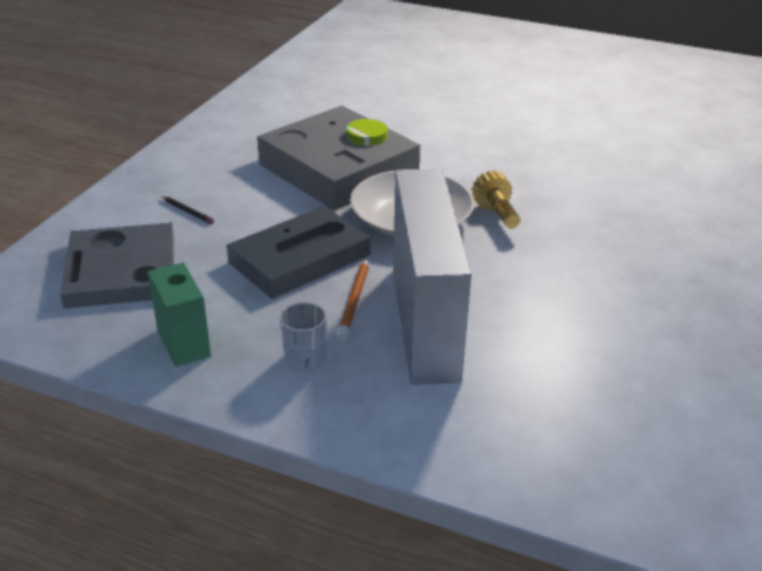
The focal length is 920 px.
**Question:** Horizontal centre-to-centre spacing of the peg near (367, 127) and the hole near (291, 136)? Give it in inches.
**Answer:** 3.9 in

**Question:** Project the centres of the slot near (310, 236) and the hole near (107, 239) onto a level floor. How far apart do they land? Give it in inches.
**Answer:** 9.0 in

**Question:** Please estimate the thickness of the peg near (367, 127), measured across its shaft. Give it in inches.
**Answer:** 2.1 in

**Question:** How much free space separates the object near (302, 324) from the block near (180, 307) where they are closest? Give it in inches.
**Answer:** 2.8 in

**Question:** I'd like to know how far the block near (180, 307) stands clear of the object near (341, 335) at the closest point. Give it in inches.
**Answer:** 4.9 in

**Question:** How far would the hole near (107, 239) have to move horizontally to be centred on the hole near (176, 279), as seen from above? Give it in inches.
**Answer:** 7.4 in

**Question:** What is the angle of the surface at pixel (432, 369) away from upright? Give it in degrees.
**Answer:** 0°

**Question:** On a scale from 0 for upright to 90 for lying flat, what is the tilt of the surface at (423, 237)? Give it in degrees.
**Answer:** 90°

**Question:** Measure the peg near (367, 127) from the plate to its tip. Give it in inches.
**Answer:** 0.5 in

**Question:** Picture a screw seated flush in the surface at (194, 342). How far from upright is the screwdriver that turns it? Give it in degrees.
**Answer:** 90°

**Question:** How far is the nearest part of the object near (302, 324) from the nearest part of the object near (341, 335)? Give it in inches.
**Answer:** 0.8 in

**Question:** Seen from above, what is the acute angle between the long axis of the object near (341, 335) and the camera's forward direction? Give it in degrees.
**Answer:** 9°

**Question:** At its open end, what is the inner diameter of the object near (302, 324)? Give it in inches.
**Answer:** 1.6 in

